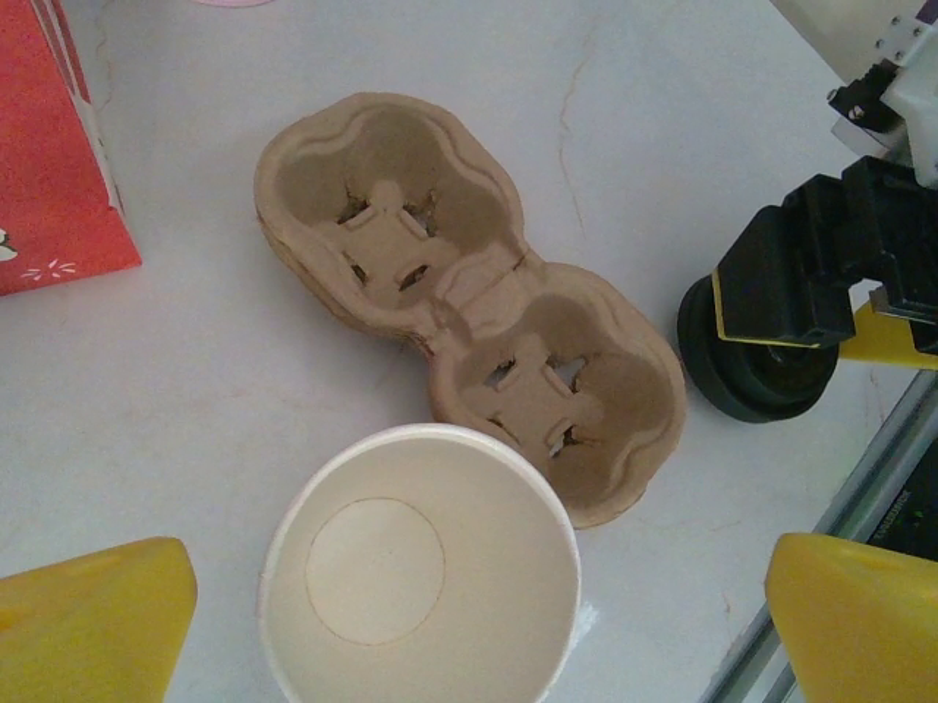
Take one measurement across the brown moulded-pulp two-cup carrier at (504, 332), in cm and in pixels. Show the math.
True span ≈ 21.3 cm
Edge pixels: (303, 119), (648, 484)
Apparent span = √((648 − 303)² + (484 − 119)²) = 502 px
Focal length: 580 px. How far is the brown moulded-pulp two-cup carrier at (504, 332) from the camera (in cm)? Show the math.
Distance = focal length × true span / apparent span = 580 × 21.3 / 502 = 24.6 cm
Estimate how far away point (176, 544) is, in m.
0.091
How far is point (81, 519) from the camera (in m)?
0.227
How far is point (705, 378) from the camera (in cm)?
30.8
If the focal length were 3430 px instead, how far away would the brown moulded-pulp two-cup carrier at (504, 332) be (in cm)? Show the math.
Distance = focal length × true span / apparent span = 3430 × 21.3 / 502 = 145.5 cm
